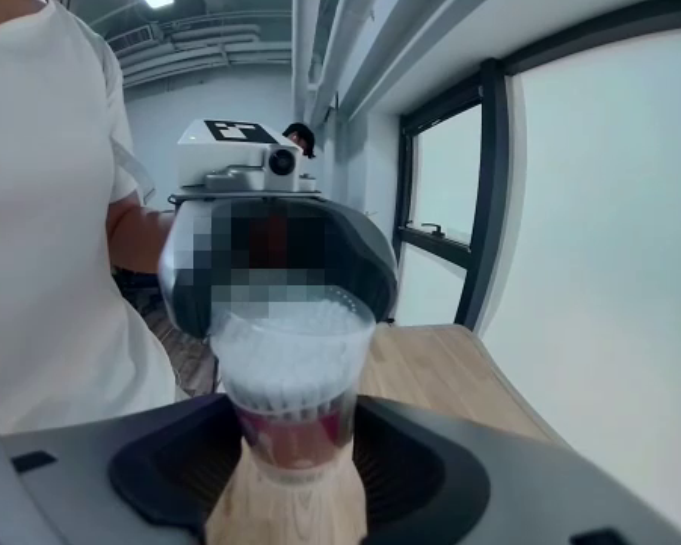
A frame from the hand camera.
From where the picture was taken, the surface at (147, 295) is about 212 cm away.
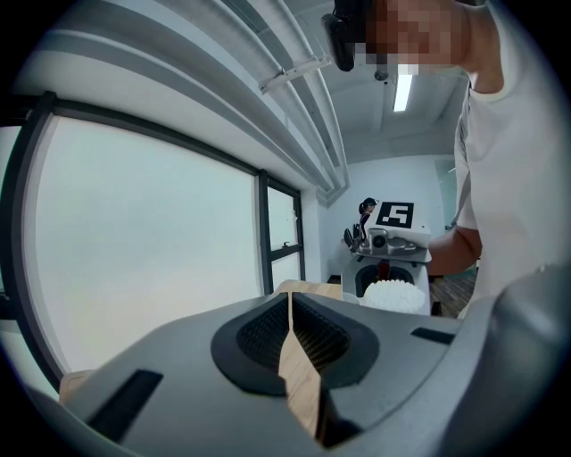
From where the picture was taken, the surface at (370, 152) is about 246 cm away.
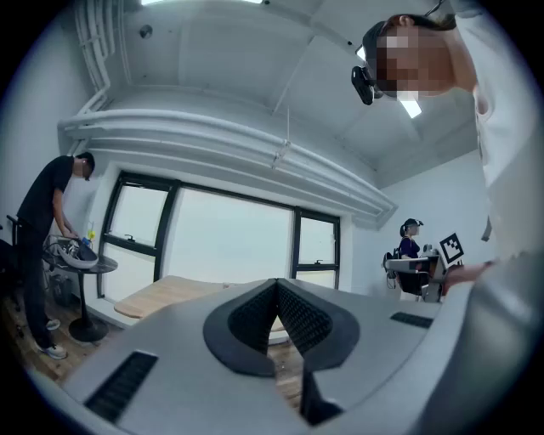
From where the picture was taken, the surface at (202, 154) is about 126 cm away.
